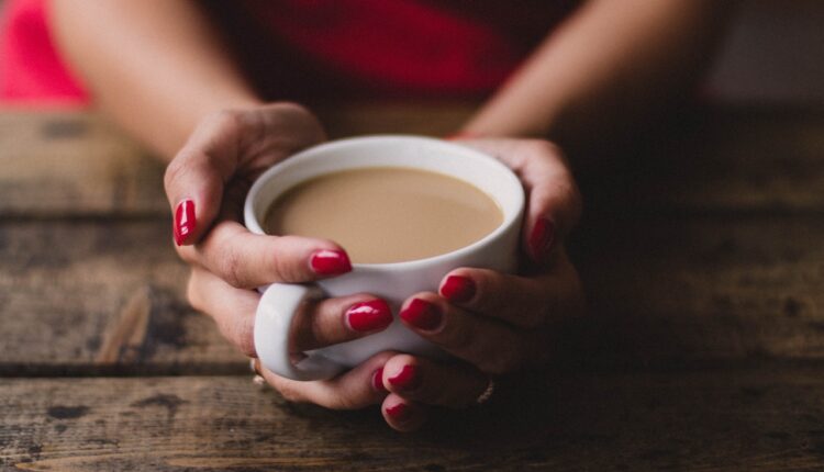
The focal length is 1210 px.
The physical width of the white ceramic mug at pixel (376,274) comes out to 10.7 centimetres.
